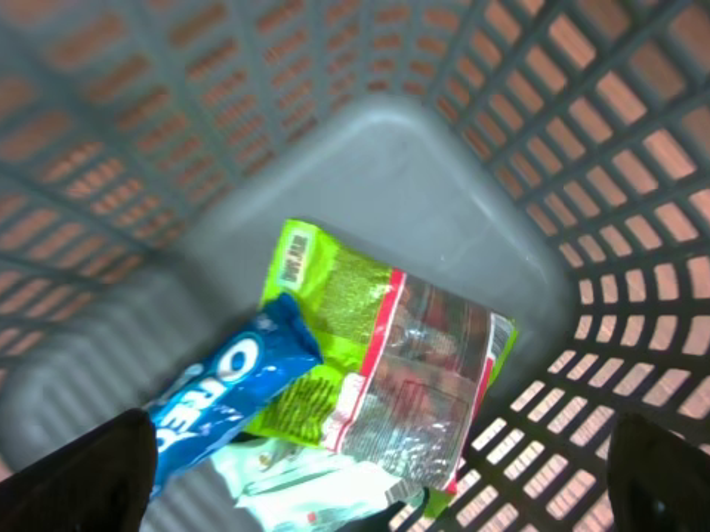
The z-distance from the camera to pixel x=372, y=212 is 0.347 m.
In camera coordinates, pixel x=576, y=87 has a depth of 0.232 m.
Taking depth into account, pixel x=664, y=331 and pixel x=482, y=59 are 0.182 m apart.
